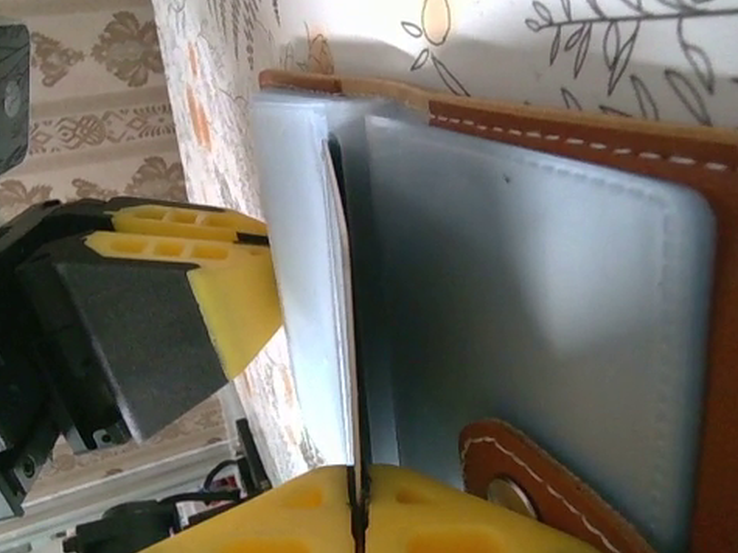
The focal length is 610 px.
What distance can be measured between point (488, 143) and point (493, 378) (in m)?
0.03

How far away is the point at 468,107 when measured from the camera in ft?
0.27

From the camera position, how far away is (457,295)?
0.10 metres

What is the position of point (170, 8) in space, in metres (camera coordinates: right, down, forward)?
(-0.126, -0.169, 0.374)

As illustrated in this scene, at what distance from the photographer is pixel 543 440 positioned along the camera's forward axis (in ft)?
0.27

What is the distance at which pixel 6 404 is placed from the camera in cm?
15.4

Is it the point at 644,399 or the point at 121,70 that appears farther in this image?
the point at 121,70

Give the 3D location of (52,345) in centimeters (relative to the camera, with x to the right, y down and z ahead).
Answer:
(-8.9, 1.9, 16.8)

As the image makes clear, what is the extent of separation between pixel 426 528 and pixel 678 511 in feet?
0.09

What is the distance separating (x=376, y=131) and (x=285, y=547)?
0.218 ft

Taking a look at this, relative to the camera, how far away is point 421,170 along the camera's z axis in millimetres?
95

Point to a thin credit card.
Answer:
[344,313]

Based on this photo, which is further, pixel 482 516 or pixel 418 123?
pixel 418 123

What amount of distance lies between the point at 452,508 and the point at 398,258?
0.05 m

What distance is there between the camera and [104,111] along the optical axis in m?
0.57

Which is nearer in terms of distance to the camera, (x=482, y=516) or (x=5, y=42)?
(x=482, y=516)

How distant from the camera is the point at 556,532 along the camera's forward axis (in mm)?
69

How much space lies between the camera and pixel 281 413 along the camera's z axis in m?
0.34
